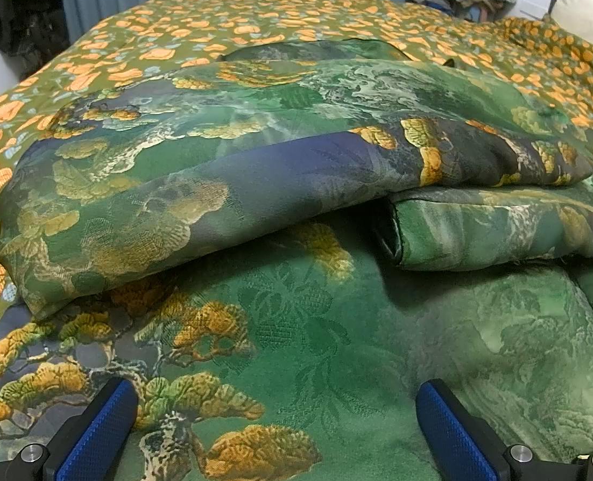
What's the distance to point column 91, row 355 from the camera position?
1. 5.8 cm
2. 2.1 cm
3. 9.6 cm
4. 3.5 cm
3
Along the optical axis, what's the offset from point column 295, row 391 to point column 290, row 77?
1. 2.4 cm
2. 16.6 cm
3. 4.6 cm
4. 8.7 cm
4
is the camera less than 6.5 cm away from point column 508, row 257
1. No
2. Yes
1
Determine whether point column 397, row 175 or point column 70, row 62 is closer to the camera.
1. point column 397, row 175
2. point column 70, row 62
1
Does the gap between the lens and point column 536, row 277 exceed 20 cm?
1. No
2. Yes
1
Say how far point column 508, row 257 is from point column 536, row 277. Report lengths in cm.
2.0 cm
